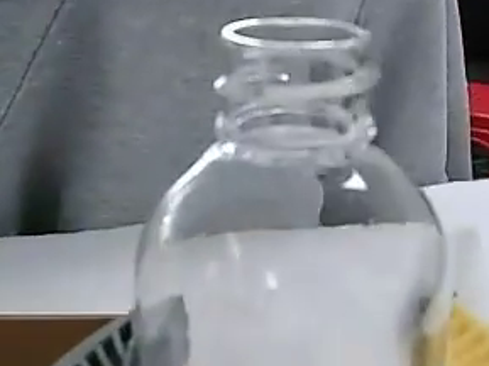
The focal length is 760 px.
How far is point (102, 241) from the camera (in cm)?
49.1
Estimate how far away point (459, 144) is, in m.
0.610
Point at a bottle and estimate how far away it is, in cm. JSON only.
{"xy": [291, 255], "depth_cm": 9.4}
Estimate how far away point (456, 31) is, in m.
0.580
